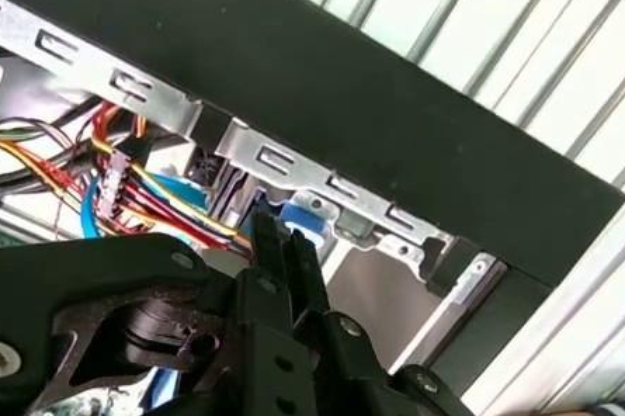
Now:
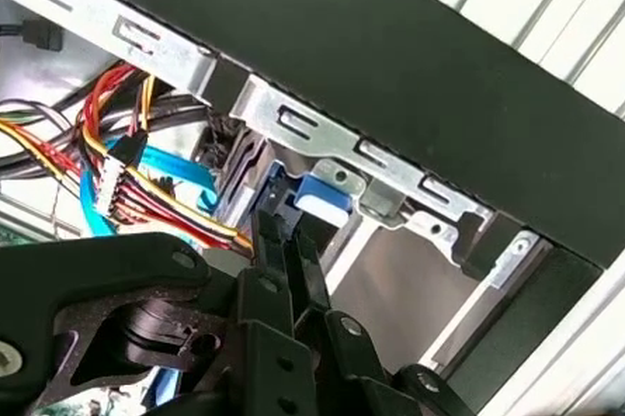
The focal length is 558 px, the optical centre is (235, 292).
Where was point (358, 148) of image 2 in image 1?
[331, 182]
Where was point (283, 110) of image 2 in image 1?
[262, 149]
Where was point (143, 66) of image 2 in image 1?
[136, 111]
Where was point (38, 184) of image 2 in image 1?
[40, 198]
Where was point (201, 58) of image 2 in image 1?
[189, 105]
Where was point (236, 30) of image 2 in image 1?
[219, 82]
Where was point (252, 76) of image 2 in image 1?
[234, 119]
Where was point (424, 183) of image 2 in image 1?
[391, 212]
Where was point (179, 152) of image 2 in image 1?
[173, 165]
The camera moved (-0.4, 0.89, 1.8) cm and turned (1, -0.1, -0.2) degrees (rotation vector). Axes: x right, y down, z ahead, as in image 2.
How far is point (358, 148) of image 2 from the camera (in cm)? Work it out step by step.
Match in image 1: (331, 182)
Lens distortion: small
Corrected for the turn = (331, 182) rotated by (-1, 0.1, 0.2) degrees = (332, 192)
Shift in y = 192 - 148 = 44 px
Pixels from centre = 192 - 292 = -100 px
Depth = (focal length * move down - pixels from centre * move ahead) / shift = (558 * 0.89 - (-100) * 1.8) / 44 = (496.62 - (-180)) / 44 = 676.62 / 44 = 15.4 cm
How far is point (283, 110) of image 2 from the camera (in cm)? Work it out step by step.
Match in image 1: (262, 149)
Lens distortion: small
Corrected for the turn = (262, 149) rotated by (-1, 0.1, 0.2) degrees = (263, 159)
Shift in y = 159 - 110 = 49 px
Pixels from centre = 159 - 292 = -133 px
Depth = (focal length * move down - pixels from centre * move ahead) / shift = (558 * 0.89 - (-133) * 1.8) / 49 = (496.62 - (-239.4)) / 49 = 736.02 / 49 = 15.0 cm
